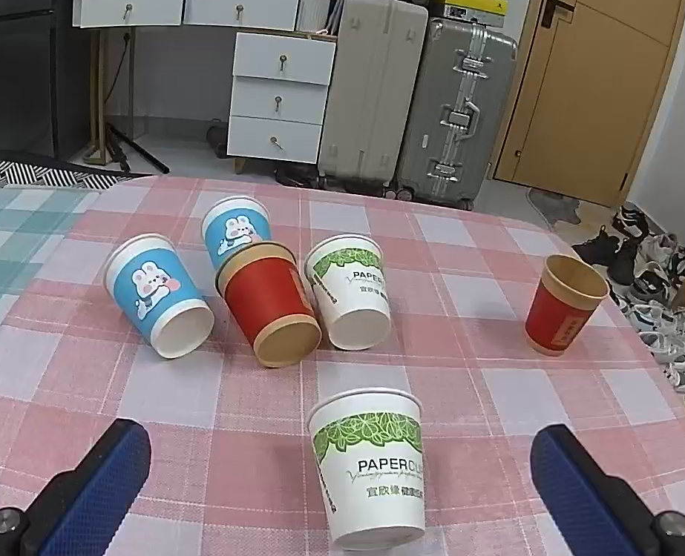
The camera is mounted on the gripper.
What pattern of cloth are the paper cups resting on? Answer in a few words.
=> A pink and white checked cloth
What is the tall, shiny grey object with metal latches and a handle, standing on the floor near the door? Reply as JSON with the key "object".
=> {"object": "suitcase"}
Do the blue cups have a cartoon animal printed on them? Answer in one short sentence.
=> Yes, the blue cups have a white cartoon animal printed on them.
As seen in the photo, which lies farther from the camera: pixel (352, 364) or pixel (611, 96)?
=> pixel (611, 96)
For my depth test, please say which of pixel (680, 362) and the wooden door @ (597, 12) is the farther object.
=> wooden door @ (597, 12)
